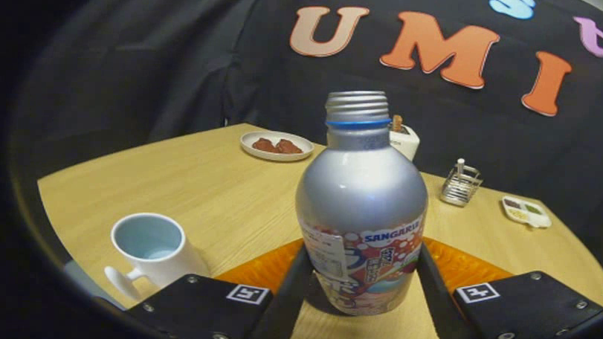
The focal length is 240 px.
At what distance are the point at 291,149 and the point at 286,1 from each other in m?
0.83

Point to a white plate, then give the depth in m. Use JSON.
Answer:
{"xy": [276, 146], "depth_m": 0.740}

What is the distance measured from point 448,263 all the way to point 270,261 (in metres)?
0.10

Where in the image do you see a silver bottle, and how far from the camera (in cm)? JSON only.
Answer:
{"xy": [363, 207], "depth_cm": 9.6}

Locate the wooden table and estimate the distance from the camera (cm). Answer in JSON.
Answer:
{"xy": [201, 177], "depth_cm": 48.1}

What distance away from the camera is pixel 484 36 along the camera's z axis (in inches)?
20.50

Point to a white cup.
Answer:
(155, 247)

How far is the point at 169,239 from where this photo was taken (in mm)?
227

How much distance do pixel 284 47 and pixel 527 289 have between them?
113.1 centimetres

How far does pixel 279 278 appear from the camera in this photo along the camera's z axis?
0.357 ft

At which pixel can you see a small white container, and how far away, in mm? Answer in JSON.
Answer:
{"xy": [404, 139], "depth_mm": 537}

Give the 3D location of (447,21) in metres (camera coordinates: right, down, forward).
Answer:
(0.486, -0.615, 0.574)

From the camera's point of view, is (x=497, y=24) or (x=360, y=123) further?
(x=497, y=24)

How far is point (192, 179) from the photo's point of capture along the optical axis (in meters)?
0.46

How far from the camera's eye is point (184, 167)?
50.0 cm

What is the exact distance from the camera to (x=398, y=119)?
66.4 centimetres

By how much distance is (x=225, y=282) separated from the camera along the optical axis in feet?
0.30

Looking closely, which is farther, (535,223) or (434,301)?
(535,223)

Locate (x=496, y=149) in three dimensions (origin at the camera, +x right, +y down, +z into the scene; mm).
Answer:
(675, -71, 634)

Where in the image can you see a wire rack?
(460,183)

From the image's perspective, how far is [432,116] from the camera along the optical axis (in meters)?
0.73

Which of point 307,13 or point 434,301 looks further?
point 307,13

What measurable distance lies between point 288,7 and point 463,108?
0.93 metres
